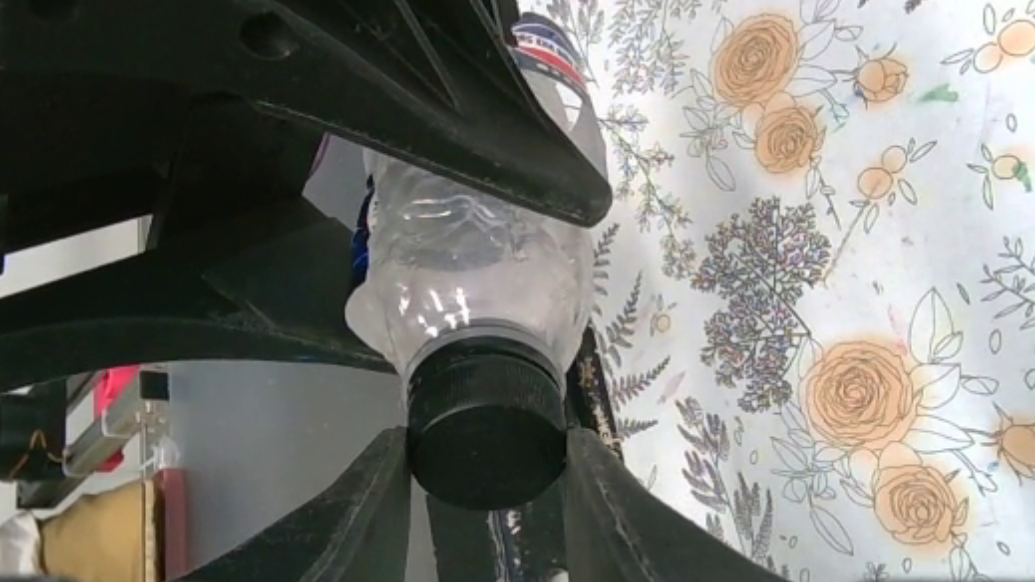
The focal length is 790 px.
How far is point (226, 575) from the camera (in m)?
0.079
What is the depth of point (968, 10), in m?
0.267
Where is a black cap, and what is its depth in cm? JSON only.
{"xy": [485, 399], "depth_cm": 13.7}
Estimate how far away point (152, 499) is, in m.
0.672
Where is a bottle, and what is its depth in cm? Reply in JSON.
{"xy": [471, 295], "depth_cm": 15.7}
